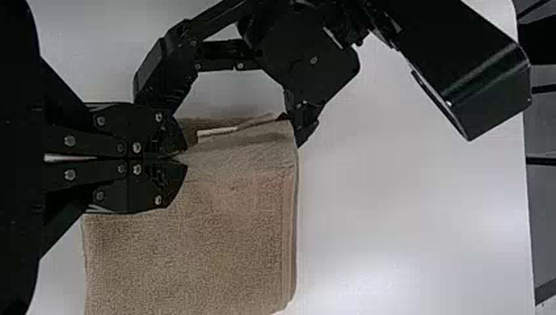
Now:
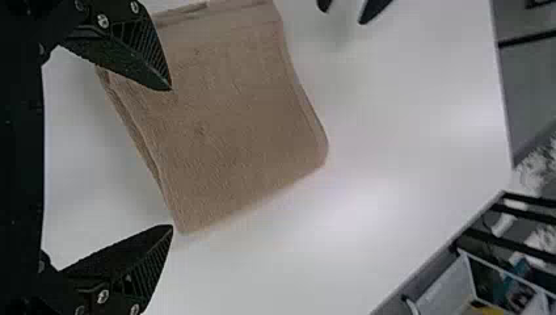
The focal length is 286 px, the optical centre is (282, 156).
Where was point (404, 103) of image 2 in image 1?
[409, 227]
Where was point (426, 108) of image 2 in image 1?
[435, 237]
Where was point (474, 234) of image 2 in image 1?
out of view
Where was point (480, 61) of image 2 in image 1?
[506, 195]
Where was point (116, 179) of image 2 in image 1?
[69, 258]
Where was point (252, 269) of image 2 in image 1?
out of view
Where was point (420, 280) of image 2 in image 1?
out of view
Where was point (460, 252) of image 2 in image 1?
out of view
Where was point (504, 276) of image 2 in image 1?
out of view
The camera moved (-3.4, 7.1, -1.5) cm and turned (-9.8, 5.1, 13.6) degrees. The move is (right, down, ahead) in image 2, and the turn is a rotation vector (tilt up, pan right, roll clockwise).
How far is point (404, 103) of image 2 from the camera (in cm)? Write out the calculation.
Same point in image 1: (409, 227)
Lens distortion: small
With the camera's turn undone = (409, 227) rotated by (9.8, -5.1, -13.6) degrees = (384, 149)
Shift in y = 149 - 103 = 46 px
Pixels from centre = 149 - 156 = -7 px
Depth = (focal length * move down - pixels from centre * move ahead) / shift = (286 * 7.1 - (-7) * (-1.5)) / 46 = (2030.6 - 10.5) / 46 = 2020.1 / 46 = 43.9 cm
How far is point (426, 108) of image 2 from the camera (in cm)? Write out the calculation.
Same point in image 1: (435, 237)
Lens distortion: small
With the camera's turn undone = (435, 237) rotated by (9.8, -5.1, -13.6) degrees = (409, 152)
Shift in y = 152 - 108 = 44 px
Pixels from centre = 152 - 156 = -4 px
Depth = (focal length * move down - pixels from centre * move ahead) / shift = (286 * 7.1 - (-4) * (-1.5)) / 44 = (2030.6 - 6) / 44 = 2024.6 / 44 = 46.0 cm
